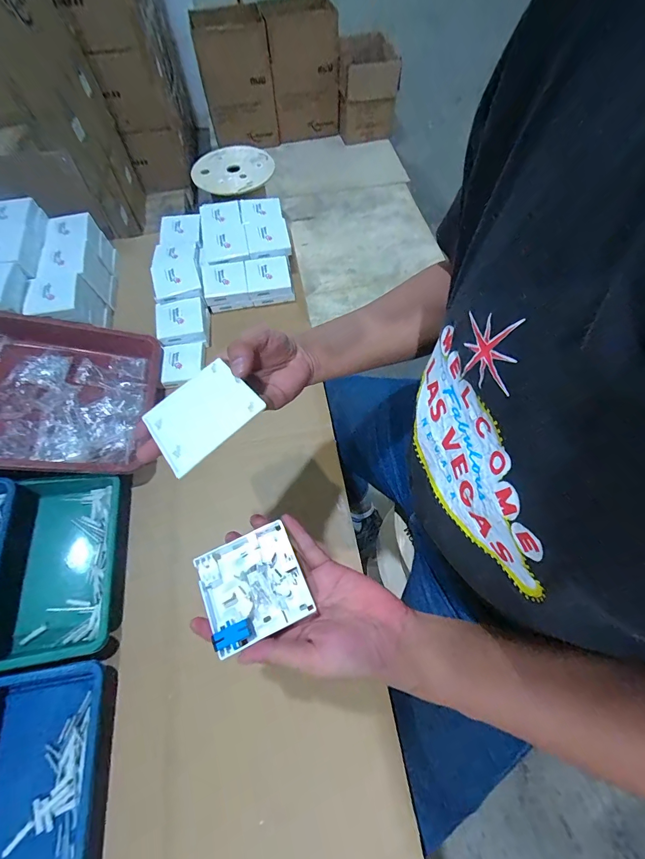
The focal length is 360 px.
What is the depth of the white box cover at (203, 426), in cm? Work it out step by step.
Endpoints: (159, 450), (243, 381)
Physical size ≈ 9.1 cm
Size in the image = √((243 - 159)² + (450 - 381)²) = 109 px
Distance = focal length · physical size / size in the image = 360 · 9.1 / 109 = 30.1 cm
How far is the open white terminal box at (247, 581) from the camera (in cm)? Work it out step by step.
Endpoints: (204, 609), (300, 565)
Physical size ≈ 9.4 cm
Size in the image = √((300 - 204)² + (609 - 565)²) = 106 px
Distance = focal length · physical size / size in the image = 360 · 9.4 / 106 = 31.9 cm
